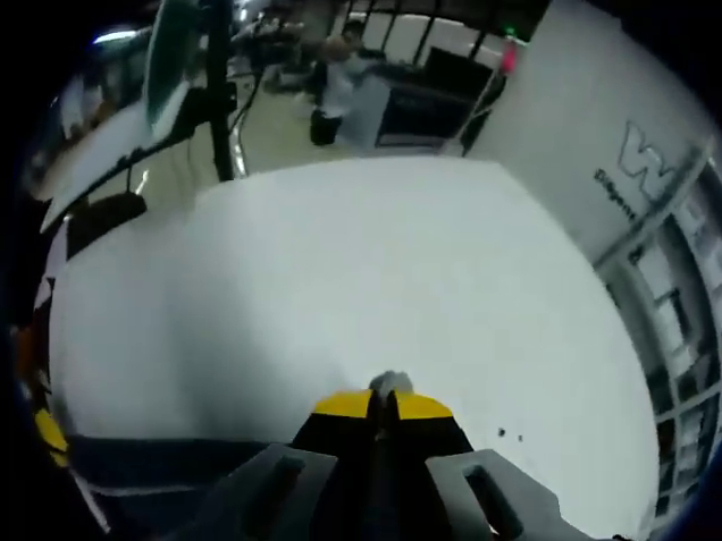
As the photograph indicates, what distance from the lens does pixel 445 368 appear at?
225mm

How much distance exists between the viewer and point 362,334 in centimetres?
23.1

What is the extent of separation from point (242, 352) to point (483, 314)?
0.906ft

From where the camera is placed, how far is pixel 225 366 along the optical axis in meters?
0.183

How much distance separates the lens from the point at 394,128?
168.7cm

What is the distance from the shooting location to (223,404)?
16.3cm

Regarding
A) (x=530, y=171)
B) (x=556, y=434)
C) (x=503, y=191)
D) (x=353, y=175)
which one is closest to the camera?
(x=556, y=434)

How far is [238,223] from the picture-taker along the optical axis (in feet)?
0.913

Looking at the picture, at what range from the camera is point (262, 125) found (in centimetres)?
196.5

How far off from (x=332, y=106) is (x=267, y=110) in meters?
0.966

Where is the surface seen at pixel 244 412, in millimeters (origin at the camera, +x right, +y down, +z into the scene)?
(-103, 120, 164)

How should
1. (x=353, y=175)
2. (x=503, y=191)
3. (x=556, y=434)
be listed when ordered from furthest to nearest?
(x=503, y=191)
(x=353, y=175)
(x=556, y=434)

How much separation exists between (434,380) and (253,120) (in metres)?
2.772

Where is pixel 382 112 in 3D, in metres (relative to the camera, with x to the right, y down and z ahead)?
(0.137, -1.184, 1.526)

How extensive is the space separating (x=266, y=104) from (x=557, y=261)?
10.439 ft

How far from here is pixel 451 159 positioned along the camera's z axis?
528 millimetres

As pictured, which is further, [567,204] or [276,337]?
[567,204]

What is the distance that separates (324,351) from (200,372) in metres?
0.124

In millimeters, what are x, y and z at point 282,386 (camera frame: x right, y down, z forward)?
(-71, 100, 187)

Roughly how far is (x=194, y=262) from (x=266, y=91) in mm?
3689

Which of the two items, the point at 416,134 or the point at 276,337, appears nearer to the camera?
the point at 276,337

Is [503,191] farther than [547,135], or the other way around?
[547,135]

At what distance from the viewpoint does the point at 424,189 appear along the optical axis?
1.321 feet
